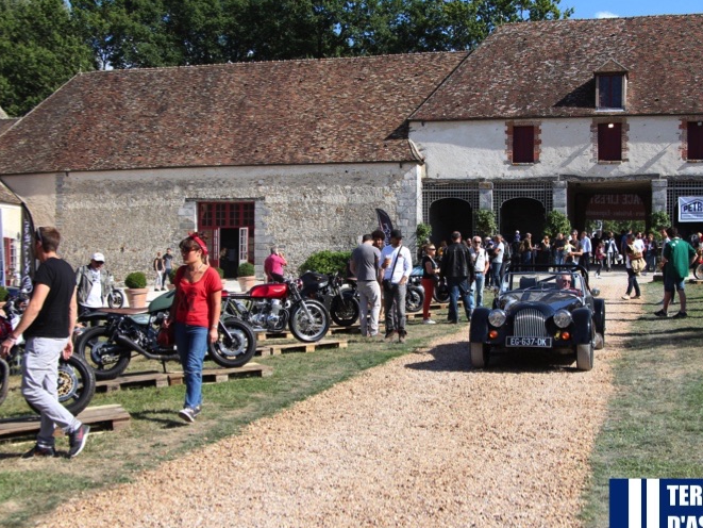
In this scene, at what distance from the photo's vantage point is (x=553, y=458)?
6.66 m

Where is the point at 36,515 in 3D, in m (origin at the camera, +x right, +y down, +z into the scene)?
(-1.83, 1.47, 5.46)

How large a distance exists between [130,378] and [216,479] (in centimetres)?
389

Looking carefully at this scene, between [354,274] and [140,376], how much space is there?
488 centimetres

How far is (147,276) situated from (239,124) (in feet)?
20.9

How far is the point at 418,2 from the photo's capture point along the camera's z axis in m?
47.0

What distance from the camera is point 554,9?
4586cm

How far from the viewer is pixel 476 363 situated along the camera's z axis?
1100 centimetres

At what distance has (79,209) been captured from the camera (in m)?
33.7

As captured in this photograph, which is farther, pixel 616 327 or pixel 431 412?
pixel 616 327

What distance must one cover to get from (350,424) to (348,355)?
4.49 meters

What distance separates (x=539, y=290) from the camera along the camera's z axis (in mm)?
11961

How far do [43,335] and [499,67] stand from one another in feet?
91.2

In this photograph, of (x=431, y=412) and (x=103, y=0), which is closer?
(x=431, y=412)

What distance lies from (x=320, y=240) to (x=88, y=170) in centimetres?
870

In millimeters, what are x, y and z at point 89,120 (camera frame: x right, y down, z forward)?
(-9806, -5364, 35007)

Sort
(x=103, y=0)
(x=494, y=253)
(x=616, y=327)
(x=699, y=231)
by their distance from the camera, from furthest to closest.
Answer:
(x=103, y=0) → (x=699, y=231) → (x=494, y=253) → (x=616, y=327)

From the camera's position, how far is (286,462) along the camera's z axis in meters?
6.62

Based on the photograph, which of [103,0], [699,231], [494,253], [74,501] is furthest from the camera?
[103,0]

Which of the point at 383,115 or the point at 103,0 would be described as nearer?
the point at 383,115

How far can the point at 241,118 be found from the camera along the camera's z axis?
3358 centimetres

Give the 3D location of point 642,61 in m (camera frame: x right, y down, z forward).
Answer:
(10.03, -6.98, 31.66)

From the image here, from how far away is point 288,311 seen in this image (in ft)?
46.4
